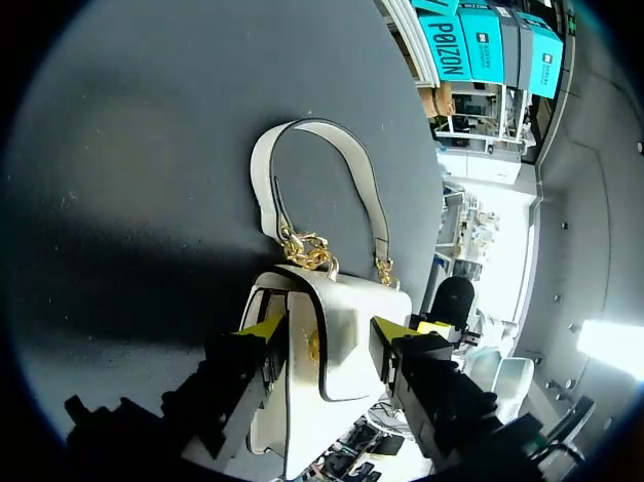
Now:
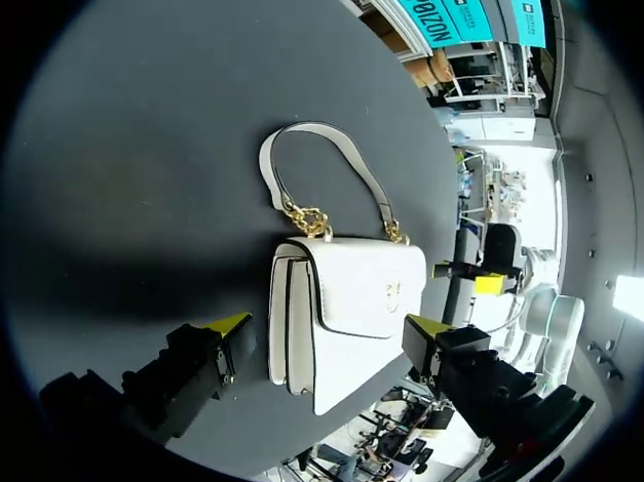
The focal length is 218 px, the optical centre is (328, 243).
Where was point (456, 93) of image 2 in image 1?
[447, 129]
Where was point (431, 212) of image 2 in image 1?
[416, 248]
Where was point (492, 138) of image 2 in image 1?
[473, 178]
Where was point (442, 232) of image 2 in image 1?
[420, 268]
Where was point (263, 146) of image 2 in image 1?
[259, 143]
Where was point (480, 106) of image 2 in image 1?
[468, 144]
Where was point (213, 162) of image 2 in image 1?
[187, 149]
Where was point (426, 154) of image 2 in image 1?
[421, 187]
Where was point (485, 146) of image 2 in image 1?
[465, 183]
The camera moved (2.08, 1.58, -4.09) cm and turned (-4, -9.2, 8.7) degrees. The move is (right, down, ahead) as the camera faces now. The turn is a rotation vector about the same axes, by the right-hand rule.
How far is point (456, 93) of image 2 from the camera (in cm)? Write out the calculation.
Same point in image 1: (447, 129)
Lens distortion: too large to triangulate
Estimated depth ~ 261.7 cm
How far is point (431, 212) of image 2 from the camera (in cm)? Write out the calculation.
Same point in image 1: (416, 248)
Lens distortion: too large to triangulate
Estimated depth ~ 43.4 cm
